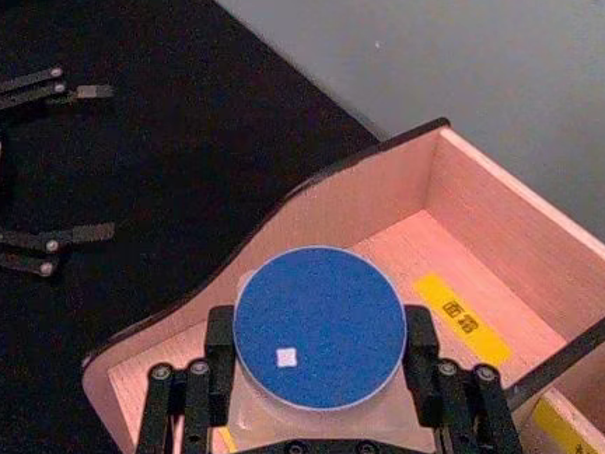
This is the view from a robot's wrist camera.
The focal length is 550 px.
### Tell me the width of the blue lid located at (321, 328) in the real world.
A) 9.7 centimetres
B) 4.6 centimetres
B

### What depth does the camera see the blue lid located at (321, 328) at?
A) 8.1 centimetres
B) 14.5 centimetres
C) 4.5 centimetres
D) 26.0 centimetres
B

